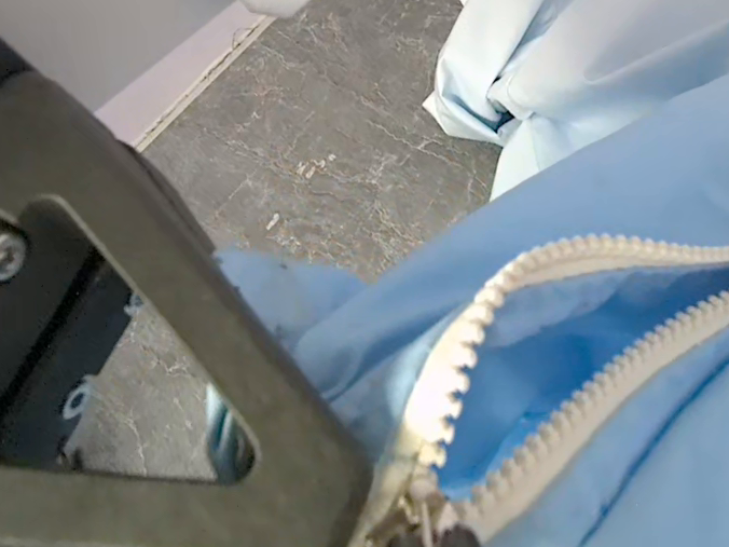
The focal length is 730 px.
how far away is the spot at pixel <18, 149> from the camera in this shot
10.6 centimetres.
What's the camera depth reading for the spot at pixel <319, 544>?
10.0 centimetres.
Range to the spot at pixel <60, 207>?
10.7 centimetres.
